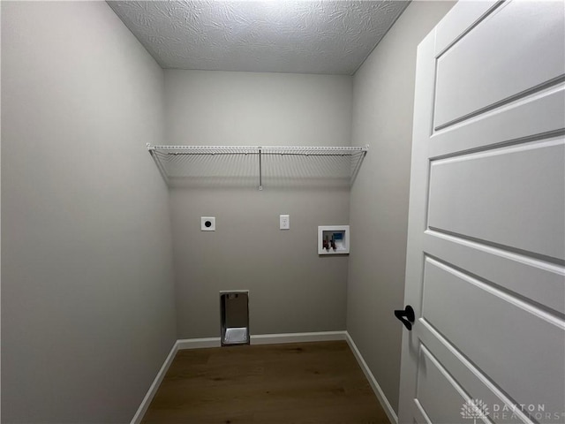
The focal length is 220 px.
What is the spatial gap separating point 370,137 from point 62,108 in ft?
5.68

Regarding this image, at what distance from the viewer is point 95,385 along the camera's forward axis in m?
1.05

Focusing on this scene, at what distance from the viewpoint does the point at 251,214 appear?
1.98 metres

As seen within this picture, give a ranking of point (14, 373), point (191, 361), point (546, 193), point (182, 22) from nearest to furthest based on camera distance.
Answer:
1. point (546, 193)
2. point (14, 373)
3. point (182, 22)
4. point (191, 361)

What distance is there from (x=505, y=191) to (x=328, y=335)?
2044 mm

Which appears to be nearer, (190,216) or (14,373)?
(14,373)

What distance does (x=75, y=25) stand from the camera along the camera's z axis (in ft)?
3.10

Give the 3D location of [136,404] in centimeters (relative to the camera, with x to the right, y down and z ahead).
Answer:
(-92, 121, 139)

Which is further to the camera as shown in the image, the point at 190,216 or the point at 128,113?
the point at 190,216

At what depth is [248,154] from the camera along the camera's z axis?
1880 mm

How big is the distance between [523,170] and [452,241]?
0.96ft

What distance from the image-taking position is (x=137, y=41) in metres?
1.44

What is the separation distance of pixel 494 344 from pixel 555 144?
1.68 ft

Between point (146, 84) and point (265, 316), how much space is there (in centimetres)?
213

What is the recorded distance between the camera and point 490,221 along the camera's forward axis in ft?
1.96

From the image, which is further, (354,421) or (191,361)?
(191,361)

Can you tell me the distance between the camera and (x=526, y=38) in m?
0.50

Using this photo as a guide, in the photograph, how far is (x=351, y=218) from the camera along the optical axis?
2.02 metres

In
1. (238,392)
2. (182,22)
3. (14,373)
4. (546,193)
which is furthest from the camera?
(238,392)

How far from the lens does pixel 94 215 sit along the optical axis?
1056 millimetres

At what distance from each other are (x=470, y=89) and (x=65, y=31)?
4.97ft

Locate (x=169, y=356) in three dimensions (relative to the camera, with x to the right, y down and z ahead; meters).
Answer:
(-0.97, 1.23, 1.87)

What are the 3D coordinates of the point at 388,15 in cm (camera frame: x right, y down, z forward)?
(60, -112, 125)
